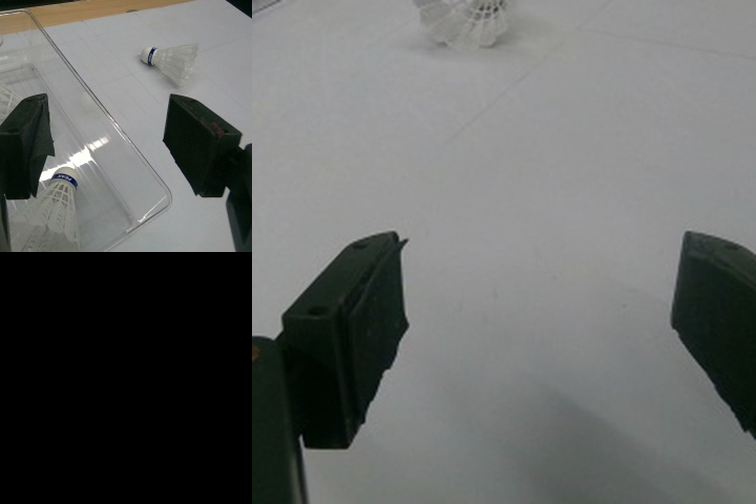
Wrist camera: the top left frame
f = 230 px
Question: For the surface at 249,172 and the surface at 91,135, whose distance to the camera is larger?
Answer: the surface at 91,135

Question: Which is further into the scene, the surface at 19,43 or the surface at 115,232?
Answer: the surface at 19,43

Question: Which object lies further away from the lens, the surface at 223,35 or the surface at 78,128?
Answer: the surface at 223,35

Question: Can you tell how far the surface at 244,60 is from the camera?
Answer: about 0.456 m

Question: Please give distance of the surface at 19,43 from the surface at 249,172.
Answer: about 0.347 m

